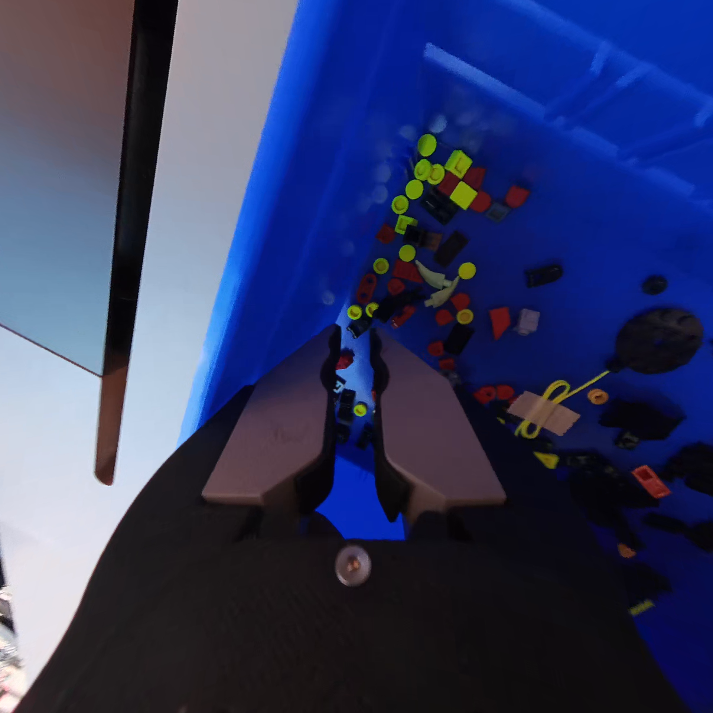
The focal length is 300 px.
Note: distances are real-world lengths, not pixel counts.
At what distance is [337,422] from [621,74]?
0.177m

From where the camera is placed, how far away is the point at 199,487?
66 millimetres

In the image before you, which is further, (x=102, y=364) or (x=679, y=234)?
(x=102, y=364)

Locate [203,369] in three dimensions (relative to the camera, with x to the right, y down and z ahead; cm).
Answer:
(-3.8, 0.3, 7.4)

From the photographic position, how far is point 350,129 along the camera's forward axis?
69mm

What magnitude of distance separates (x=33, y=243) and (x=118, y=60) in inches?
4.91

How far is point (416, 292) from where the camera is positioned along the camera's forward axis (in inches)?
5.95

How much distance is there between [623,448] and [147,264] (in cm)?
28.8

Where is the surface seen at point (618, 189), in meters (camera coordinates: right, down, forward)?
(0.084, -0.054, 0.096)

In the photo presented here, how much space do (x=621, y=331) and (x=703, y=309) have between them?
31 mm

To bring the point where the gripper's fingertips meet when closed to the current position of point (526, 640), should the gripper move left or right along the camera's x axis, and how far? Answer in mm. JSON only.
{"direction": "right", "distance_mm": 24}

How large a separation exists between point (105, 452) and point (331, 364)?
273 millimetres

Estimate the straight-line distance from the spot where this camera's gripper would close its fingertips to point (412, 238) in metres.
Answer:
0.049

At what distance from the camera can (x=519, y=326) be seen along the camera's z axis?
5.67 inches

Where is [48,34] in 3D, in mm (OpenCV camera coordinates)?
(-149, -155, 145)

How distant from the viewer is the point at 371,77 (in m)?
0.065

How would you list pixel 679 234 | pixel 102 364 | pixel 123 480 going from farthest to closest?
pixel 123 480, pixel 102 364, pixel 679 234

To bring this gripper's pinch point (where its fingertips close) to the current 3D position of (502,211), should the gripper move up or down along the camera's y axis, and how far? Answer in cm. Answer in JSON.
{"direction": "up", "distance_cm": 4.9}

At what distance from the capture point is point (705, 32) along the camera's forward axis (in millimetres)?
48

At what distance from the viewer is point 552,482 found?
0.067m

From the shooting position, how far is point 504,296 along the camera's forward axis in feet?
0.481

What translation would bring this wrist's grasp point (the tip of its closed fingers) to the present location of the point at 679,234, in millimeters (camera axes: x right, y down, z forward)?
(112, -27, -49)

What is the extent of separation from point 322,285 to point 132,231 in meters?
0.143

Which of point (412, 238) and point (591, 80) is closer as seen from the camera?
point (591, 80)

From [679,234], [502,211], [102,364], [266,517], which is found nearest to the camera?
[266,517]

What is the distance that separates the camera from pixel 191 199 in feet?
0.531

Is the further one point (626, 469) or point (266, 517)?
point (626, 469)
